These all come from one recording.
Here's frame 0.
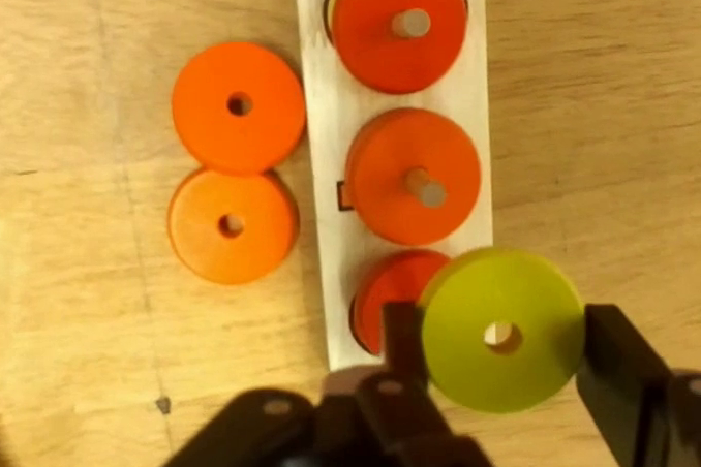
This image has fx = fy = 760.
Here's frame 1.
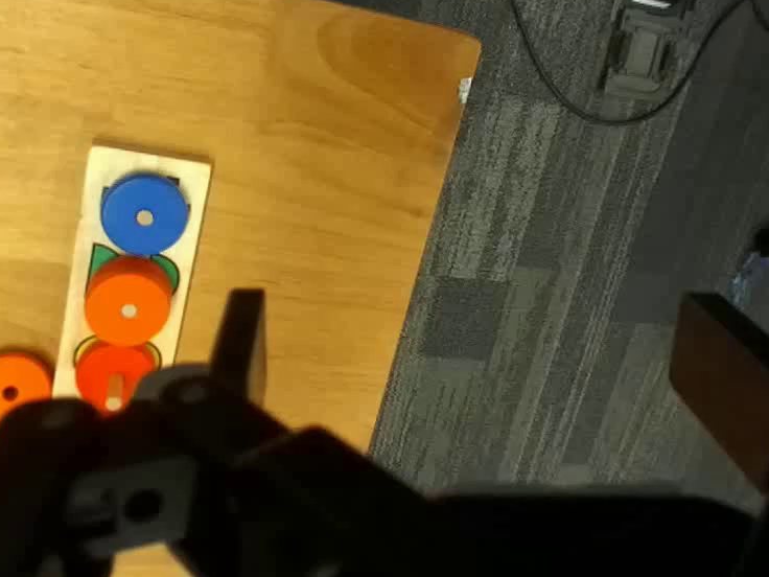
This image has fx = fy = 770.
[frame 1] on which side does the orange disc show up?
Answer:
Left
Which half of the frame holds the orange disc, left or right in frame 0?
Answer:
Left
